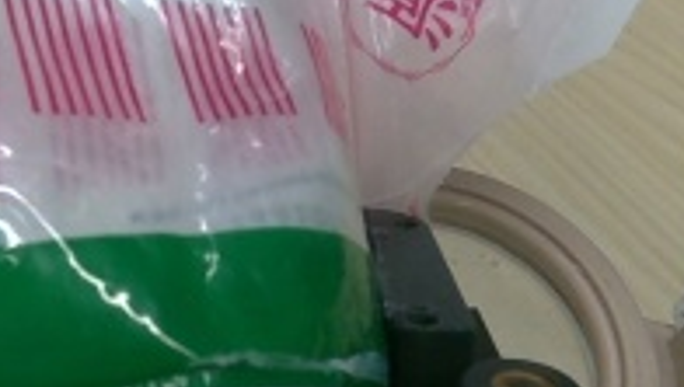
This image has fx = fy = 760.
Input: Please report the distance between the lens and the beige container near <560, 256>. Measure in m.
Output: 0.144
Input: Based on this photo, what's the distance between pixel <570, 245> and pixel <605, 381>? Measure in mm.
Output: 26
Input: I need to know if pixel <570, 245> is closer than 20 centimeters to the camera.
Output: Yes
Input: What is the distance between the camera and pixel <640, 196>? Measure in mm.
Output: 273
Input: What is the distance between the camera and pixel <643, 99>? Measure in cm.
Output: 30.3
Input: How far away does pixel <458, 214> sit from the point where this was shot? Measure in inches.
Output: 5.9
